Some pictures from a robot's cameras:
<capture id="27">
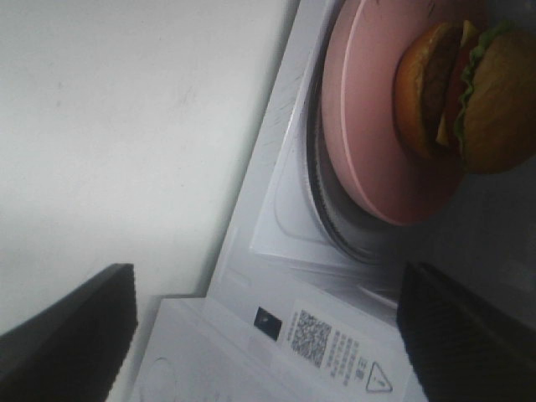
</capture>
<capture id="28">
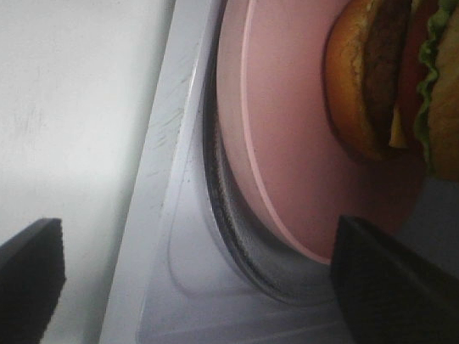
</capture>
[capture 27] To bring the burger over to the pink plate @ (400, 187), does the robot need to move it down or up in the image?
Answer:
Down
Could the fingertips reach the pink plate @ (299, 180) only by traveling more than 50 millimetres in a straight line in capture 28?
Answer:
Yes
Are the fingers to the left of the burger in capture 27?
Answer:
Yes
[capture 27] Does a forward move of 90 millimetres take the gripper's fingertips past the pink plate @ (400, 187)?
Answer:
No
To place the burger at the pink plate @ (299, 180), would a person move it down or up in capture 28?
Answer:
Down
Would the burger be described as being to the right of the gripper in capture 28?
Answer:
Yes
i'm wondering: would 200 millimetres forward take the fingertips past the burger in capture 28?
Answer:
Yes
